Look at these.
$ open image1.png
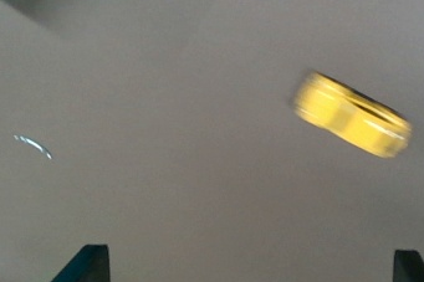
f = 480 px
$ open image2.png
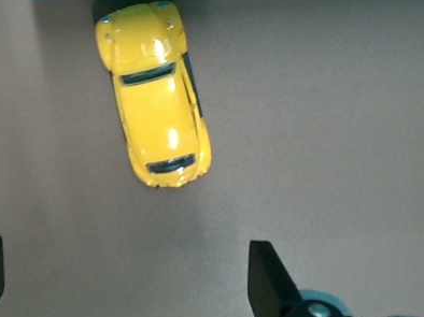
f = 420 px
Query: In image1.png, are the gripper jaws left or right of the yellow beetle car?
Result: left
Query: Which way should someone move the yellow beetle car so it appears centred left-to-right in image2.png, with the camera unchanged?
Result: right
